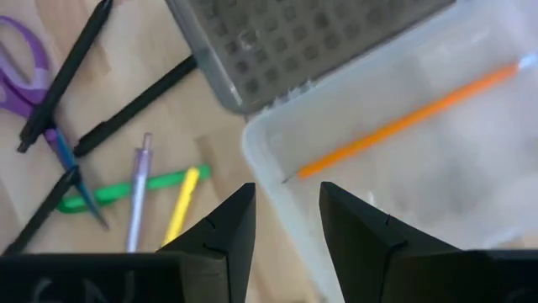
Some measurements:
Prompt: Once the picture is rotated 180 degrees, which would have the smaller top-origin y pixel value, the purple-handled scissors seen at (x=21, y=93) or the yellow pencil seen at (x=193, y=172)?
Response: the yellow pencil

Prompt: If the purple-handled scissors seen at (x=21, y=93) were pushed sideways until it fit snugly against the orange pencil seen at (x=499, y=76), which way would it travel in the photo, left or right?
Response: right

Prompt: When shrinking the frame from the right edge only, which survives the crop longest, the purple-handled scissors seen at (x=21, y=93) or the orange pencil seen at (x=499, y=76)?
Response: the purple-handled scissors

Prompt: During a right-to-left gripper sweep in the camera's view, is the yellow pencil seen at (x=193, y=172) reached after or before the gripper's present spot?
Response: after

